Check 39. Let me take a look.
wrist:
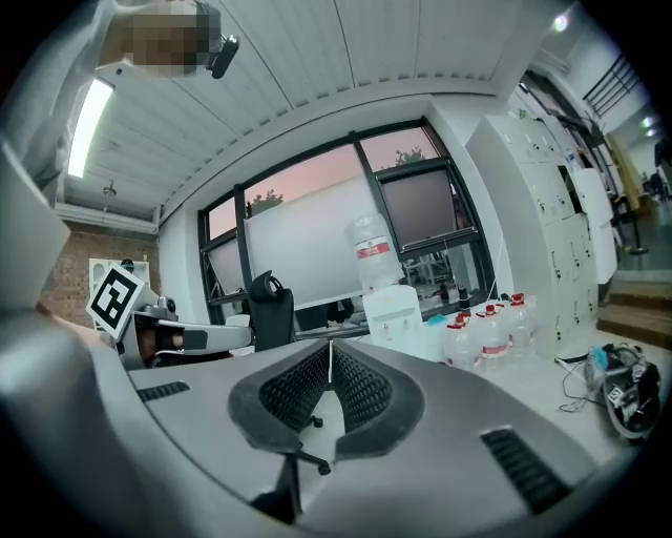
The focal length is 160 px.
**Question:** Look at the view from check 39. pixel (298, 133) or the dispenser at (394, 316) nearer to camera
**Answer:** The dispenser at (394, 316).

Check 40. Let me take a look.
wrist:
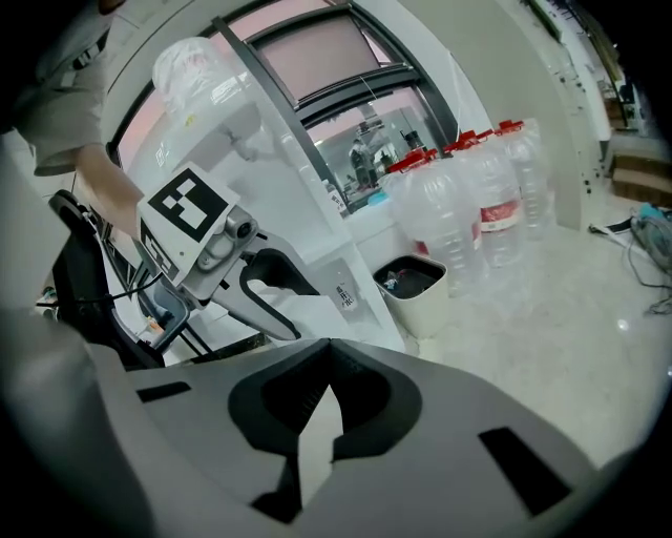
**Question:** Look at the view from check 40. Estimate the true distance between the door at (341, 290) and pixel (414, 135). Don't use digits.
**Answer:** Three feet.

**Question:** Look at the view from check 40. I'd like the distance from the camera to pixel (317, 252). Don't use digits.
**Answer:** One foot.

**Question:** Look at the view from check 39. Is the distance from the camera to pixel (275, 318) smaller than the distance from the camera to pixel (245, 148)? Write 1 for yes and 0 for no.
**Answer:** 1

